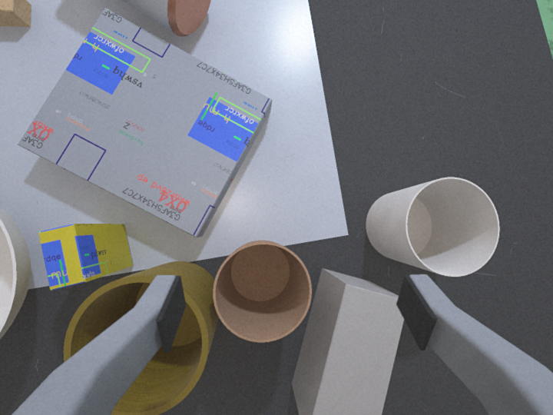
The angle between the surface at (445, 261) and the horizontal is 88°.
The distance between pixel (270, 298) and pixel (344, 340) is 8.6 cm.
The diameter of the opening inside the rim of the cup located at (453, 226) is 7.4 cm.
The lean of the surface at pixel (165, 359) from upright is 2°.
